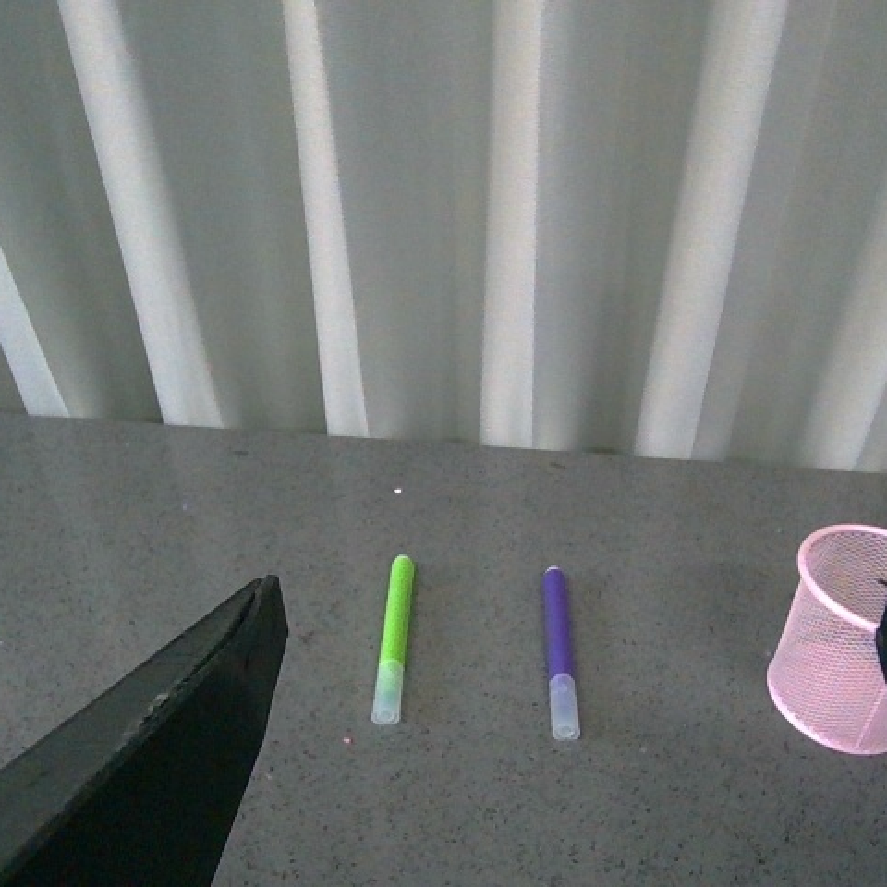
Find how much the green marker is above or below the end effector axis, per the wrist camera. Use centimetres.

Down: 25.7 centimeters

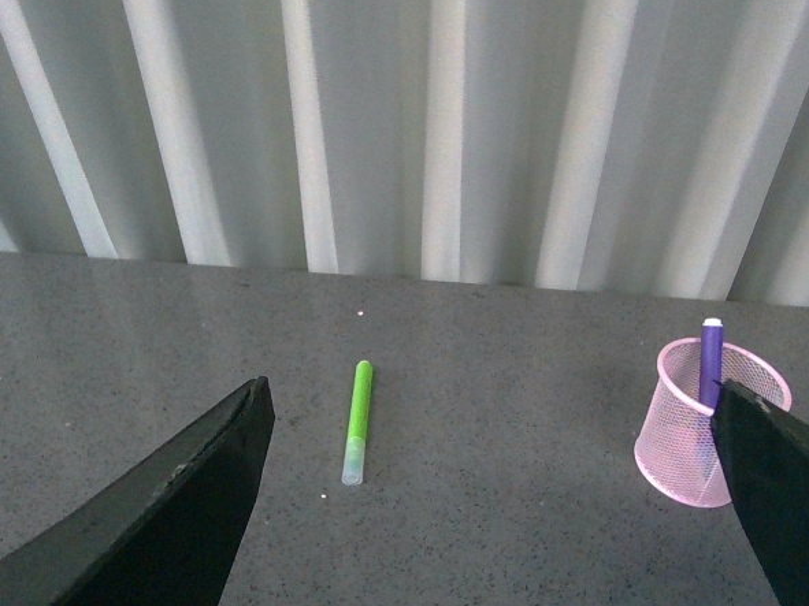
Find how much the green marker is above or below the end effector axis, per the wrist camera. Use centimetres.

Down: 25.8 centimeters

